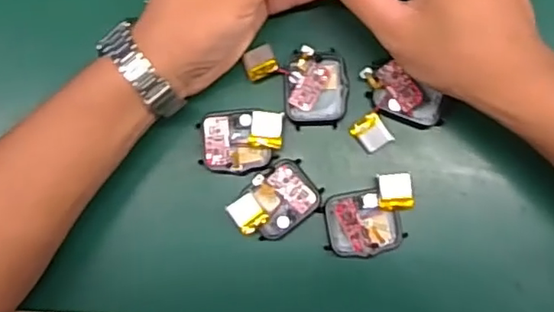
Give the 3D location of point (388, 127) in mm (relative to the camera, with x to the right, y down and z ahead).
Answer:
(67, -17, 351)

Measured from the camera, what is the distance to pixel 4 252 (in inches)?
12.09

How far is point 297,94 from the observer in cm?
35.5

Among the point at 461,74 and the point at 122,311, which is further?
the point at 122,311

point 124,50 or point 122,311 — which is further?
point 122,311

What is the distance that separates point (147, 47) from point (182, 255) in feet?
0.456

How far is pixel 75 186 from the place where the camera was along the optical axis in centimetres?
32.5

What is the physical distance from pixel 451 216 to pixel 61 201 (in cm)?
23.1

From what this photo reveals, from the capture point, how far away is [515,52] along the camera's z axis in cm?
28.3

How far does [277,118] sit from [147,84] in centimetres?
8.2

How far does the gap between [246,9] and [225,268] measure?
0.165 m

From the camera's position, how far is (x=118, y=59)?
1.023ft

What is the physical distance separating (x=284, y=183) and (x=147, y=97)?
0.096 metres

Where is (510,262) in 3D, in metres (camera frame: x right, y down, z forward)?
(0.140, 0.064, 0.350)

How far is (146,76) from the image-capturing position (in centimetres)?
31.2

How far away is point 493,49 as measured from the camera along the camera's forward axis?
28.3 cm

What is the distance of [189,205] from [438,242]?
0.519 ft

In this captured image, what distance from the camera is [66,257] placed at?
14.19 inches

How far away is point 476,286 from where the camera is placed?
355 millimetres

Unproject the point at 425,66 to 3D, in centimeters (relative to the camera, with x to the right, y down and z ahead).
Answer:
(7.6, -4.6, 30.0)

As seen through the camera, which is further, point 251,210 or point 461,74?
point 251,210
